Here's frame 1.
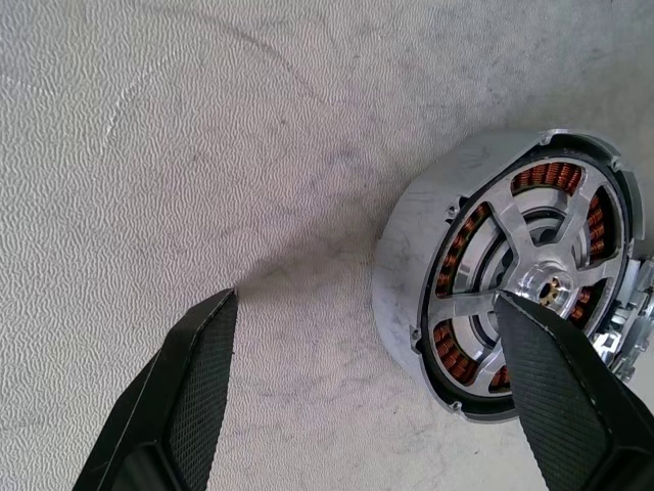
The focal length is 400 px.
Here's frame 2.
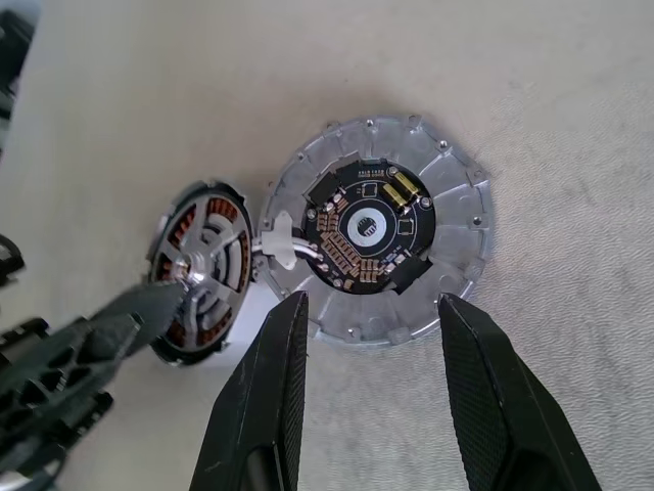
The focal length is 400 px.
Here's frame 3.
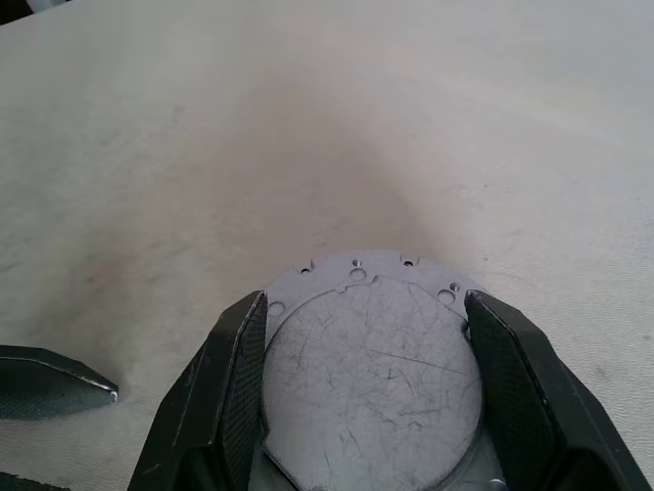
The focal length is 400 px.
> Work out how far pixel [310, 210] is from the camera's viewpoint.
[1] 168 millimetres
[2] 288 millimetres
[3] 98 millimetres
[1] 168 millimetres
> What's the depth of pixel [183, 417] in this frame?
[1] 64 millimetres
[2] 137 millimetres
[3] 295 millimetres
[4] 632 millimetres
[1] 64 millimetres
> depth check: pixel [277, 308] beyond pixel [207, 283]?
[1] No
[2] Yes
[1] No
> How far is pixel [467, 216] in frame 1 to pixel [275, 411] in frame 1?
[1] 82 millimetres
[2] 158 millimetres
[1] 82 millimetres
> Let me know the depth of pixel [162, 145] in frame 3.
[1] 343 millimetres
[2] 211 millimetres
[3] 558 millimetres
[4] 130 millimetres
[2] 211 millimetres
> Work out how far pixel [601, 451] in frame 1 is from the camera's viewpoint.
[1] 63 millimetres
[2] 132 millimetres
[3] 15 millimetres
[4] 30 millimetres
[1] 63 millimetres
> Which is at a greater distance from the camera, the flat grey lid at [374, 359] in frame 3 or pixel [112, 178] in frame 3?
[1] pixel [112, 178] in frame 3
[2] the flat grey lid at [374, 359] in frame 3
[1] pixel [112, 178] in frame 3
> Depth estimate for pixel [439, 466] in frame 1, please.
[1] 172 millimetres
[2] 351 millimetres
[1] 172 millimetres
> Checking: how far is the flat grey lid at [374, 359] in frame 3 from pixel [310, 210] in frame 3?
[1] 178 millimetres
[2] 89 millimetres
[2] 89 millimetres
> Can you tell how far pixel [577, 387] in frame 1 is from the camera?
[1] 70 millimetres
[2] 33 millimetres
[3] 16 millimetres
[1] 70 millimetres
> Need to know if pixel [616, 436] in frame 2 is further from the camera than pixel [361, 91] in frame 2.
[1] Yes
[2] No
[2] No
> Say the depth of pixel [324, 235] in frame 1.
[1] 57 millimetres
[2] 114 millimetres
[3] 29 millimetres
[2] 114 millimetres
